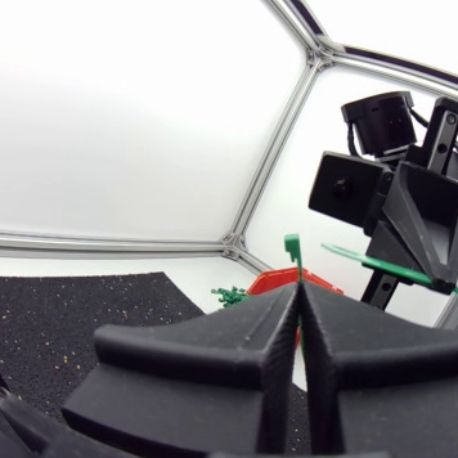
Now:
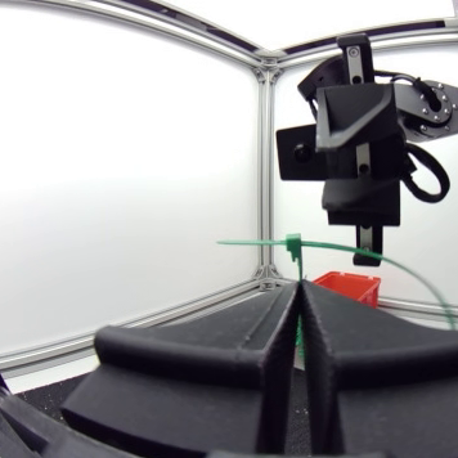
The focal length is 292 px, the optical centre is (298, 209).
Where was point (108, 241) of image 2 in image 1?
[105, 151]
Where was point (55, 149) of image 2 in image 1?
[96, 39]
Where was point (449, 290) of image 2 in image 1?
hidden
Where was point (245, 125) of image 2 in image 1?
[276, 97]
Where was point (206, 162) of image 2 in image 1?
[227, 116]
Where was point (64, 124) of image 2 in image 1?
[117, 18]
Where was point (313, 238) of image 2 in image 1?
[292, 229]
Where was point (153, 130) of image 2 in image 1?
[195, 64]
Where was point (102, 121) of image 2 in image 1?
[153, 32]
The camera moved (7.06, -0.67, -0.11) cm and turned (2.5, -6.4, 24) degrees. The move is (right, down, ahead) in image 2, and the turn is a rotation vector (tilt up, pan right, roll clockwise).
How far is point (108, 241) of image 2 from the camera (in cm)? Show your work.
Same point in image 1: (105, 151)
Lens distortion: too large to triangulate
Depth by eye ≈ 55.6 cm
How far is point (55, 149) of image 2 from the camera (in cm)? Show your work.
Same point in image 1: (96, 39)
Lens distortion: too large to triangulate
Depth by eye ≈ 43.4 cm
